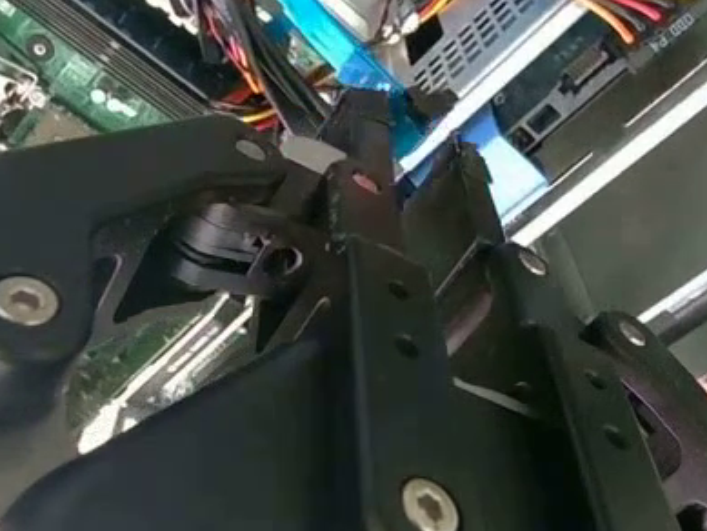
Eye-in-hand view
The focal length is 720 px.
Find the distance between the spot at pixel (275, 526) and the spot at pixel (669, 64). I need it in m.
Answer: About 0.156 meters.
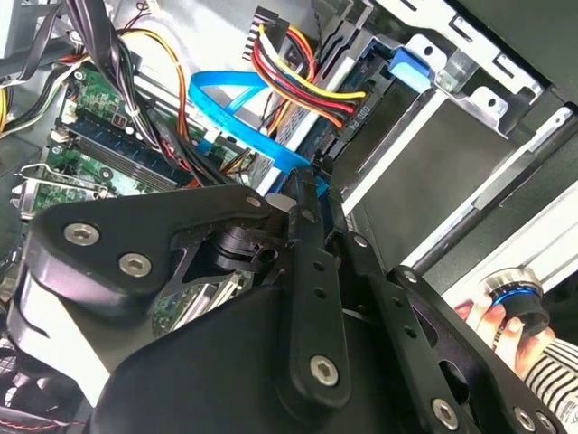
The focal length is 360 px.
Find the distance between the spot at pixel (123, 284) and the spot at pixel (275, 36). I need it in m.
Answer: About 0.127 meters.
